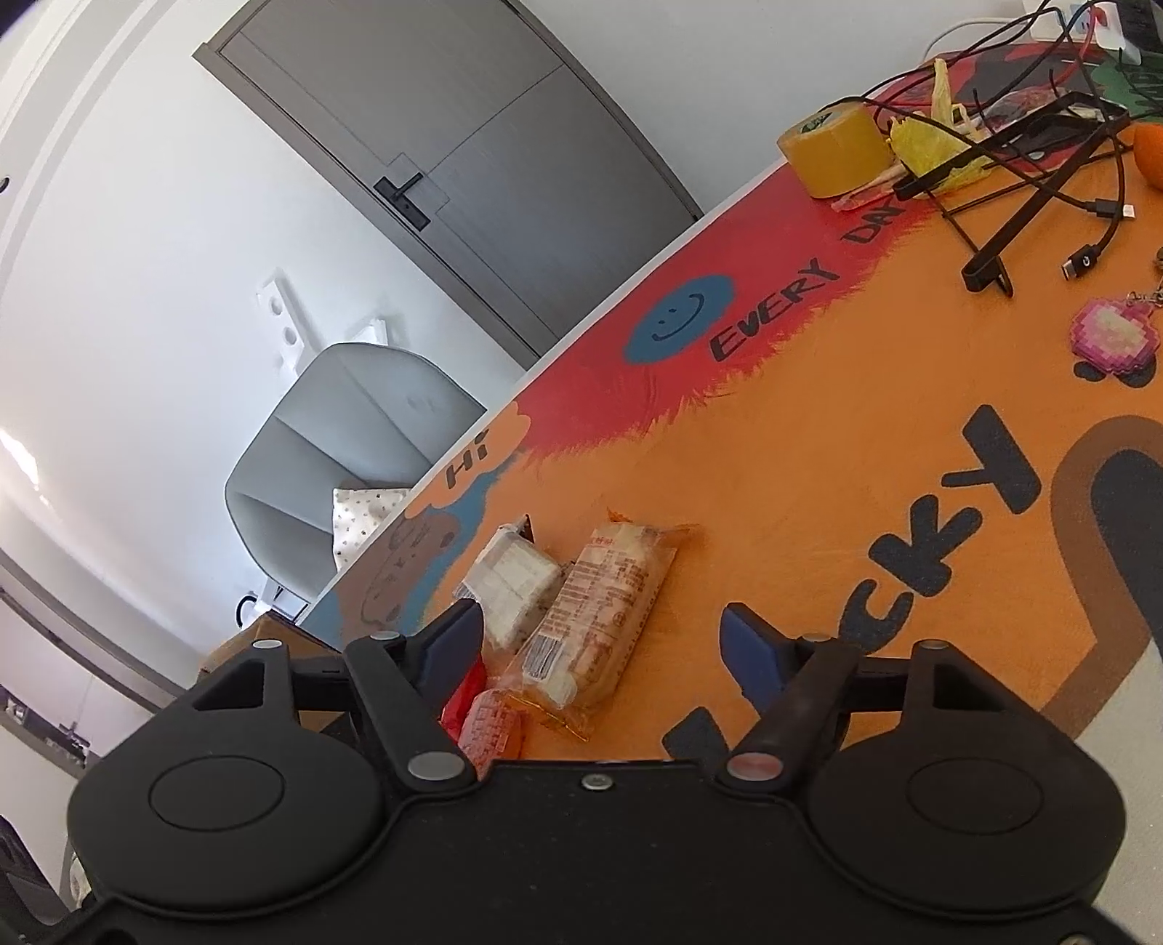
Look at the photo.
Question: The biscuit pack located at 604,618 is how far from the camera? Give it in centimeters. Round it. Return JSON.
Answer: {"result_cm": 21}

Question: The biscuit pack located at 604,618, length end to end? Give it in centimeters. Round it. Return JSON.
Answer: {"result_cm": 9}

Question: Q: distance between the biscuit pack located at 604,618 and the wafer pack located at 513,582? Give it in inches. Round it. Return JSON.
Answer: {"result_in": 3}

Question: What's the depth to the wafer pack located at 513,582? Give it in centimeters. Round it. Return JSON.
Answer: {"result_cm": 26}

